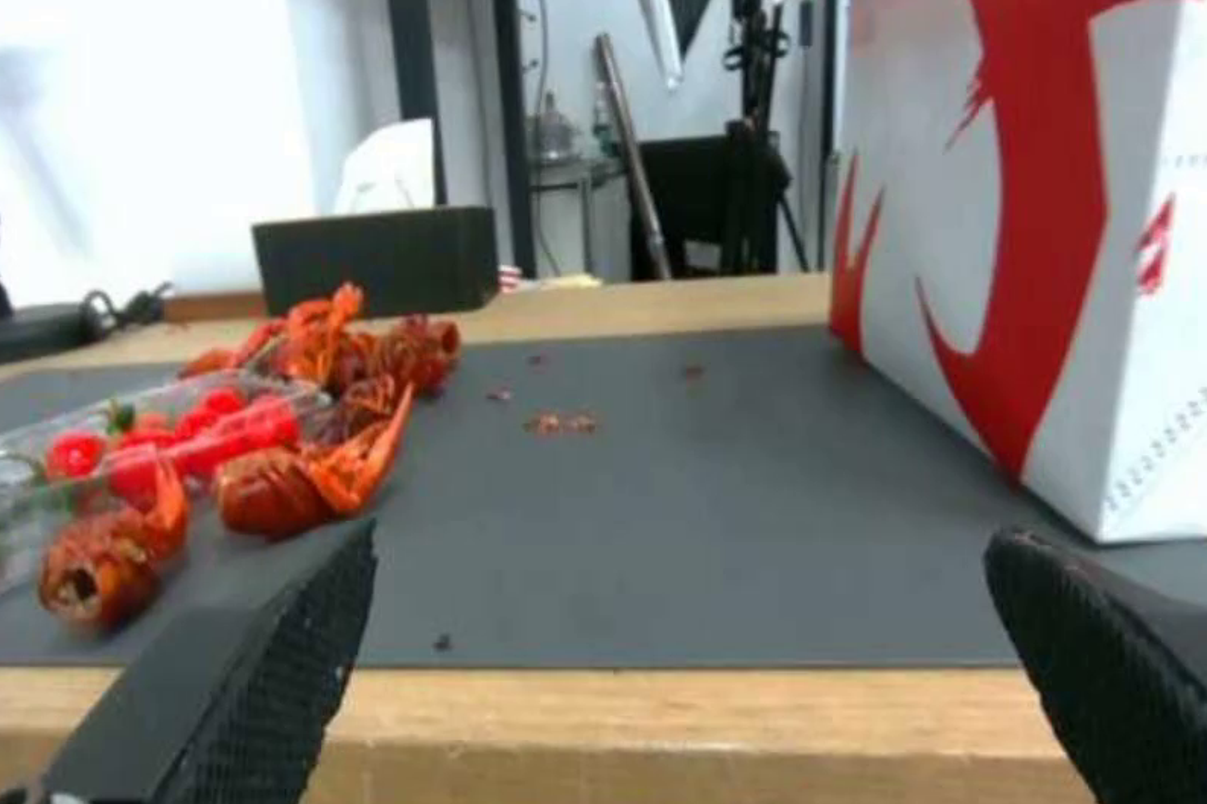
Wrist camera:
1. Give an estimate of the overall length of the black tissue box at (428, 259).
My estimate is 24.1 cm.
